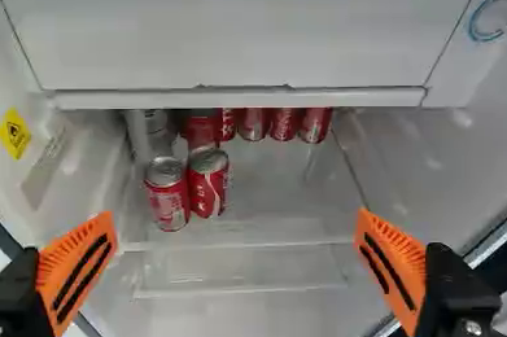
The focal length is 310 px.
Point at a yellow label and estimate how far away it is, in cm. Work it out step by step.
Location: (13, 131)
Opposite edges: (2, 116), (25, 150)
Size in the image = sqrt((25 - 2)^2 + (150 - 116)^2) = 41 px
Physical size: about 3.1 cm
Distance = focal length * physical size / size in the image = 310 * 3.1 / 41 = 23.4 cm
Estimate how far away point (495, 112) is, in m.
0.26
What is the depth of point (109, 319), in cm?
43.7
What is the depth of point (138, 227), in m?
0.47
